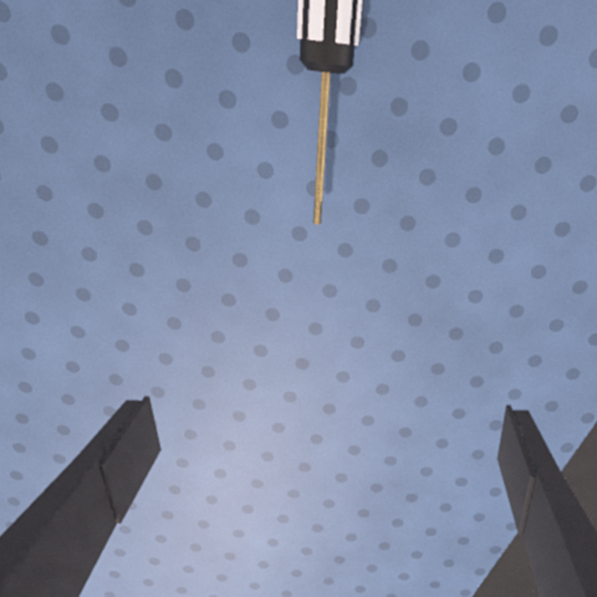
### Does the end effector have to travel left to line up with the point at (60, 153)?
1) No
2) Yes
2

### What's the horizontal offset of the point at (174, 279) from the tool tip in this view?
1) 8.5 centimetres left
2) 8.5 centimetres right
1

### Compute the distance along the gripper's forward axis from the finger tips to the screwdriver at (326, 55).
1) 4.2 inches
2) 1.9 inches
1

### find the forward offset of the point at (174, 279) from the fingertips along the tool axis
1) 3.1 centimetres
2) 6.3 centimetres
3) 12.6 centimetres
3

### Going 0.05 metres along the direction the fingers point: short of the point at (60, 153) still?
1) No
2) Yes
2

